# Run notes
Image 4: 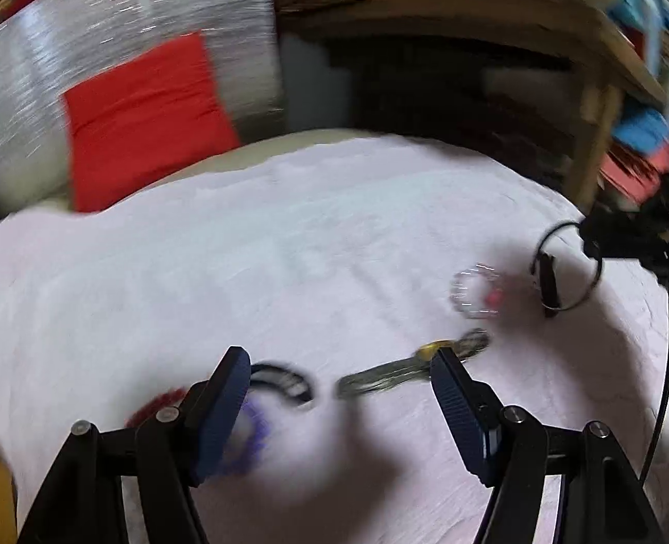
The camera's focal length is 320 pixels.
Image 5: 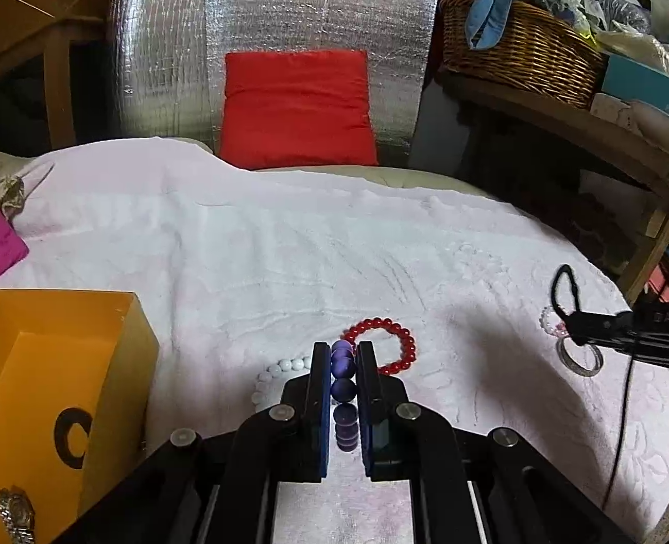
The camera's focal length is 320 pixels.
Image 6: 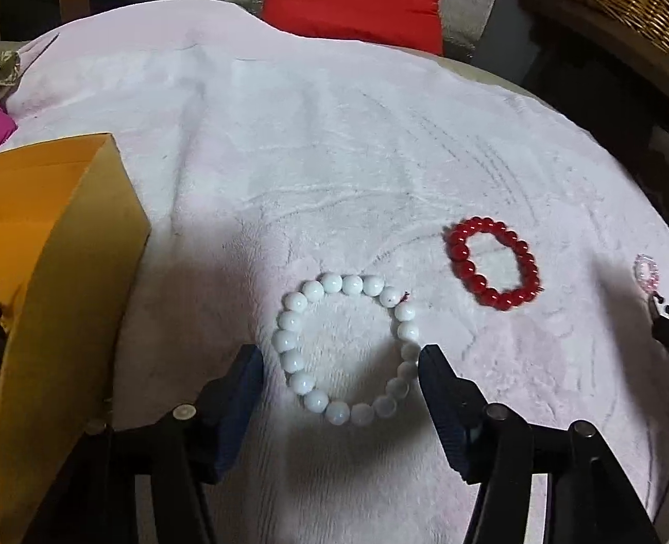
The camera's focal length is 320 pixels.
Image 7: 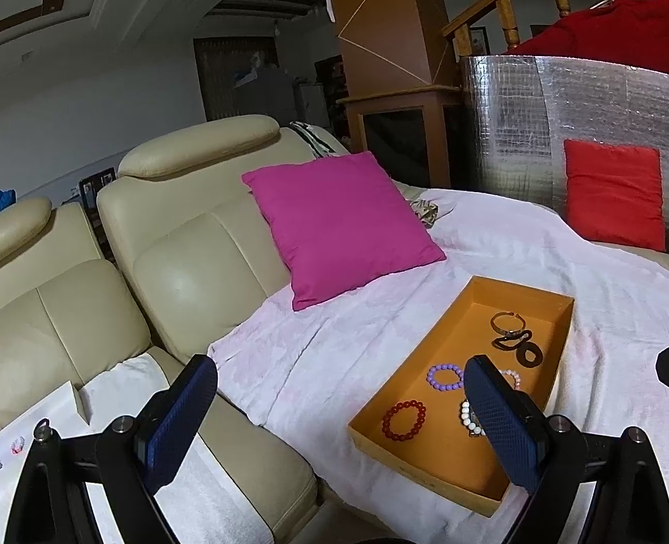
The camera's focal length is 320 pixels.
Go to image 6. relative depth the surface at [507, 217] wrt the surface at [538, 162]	-0.06 meters
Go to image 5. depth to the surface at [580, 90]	0.47 meters
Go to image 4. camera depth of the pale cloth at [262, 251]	0.28 meters
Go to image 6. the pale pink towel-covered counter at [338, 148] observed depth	0.20 meters
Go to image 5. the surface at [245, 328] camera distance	0.26 meters
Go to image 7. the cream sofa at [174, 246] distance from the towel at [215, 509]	0.55 meters
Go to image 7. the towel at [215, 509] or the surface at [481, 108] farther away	The surface at [481, 108]
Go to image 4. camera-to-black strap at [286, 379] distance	0.18 meters
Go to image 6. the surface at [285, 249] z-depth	0.15 meters
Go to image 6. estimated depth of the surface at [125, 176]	0.11 meters
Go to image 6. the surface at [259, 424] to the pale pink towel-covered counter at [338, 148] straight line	0.17 meters
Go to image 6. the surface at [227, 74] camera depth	0.27 meters
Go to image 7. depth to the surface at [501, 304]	0.52 meters
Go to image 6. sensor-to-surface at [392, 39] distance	0.51 meters
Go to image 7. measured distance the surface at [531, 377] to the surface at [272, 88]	4.65 meters
